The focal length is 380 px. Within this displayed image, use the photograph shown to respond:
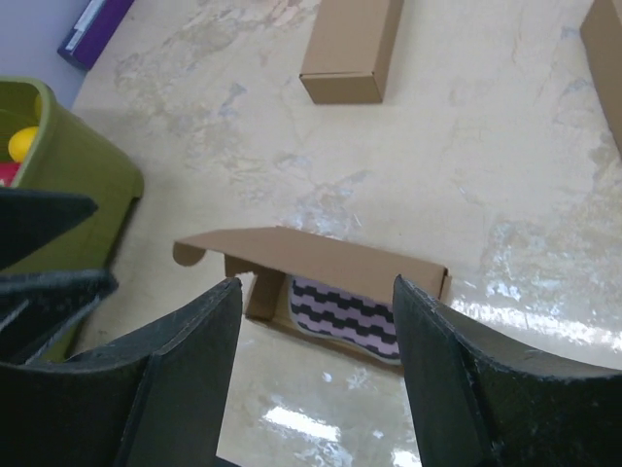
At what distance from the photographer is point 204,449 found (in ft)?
0.338

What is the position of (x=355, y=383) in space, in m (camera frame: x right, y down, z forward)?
(0.036, 0.142, 0.375)

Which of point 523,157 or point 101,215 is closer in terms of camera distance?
point 523,157

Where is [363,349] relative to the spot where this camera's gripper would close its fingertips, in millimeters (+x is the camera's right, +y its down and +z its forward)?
(45, 89, 221)

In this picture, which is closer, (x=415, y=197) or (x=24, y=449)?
(x=24, y=449)

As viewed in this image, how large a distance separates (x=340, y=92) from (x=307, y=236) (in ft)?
0.644

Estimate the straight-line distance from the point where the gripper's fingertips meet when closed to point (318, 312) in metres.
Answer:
0.244

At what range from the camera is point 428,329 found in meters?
0.101

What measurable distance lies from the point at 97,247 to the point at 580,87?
595mm

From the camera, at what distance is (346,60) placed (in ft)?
1.428

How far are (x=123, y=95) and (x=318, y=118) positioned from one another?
373mm

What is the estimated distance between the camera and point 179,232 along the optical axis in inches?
20.04

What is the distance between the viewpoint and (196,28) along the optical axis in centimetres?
63.1

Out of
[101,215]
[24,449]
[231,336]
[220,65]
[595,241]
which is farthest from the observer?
[220,65]

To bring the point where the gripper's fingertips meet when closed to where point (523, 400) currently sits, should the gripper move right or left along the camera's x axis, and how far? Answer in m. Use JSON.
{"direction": "right", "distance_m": 0.031}

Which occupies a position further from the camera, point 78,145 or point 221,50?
point 221,50

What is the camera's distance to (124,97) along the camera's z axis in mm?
639

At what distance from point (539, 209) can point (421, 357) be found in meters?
0.324

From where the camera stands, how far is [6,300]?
0.171 meters

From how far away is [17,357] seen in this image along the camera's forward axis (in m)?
0.179

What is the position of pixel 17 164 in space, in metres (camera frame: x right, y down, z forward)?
(-0.415, -0.103, 0.521)

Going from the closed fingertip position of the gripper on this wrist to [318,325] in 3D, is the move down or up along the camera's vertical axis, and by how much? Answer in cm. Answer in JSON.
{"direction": "down", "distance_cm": 6.9}

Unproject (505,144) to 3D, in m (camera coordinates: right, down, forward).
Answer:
(0.196, -0.099, 0.397)

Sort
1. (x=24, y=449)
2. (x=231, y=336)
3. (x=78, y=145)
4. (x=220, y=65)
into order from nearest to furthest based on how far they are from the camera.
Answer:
(x=24, y=449), (x=231, y=336), (x=78, y=145), (x=220, y=65)

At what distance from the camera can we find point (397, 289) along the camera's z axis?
5.58 inches

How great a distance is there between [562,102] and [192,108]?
482mm

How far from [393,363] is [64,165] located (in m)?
0.416
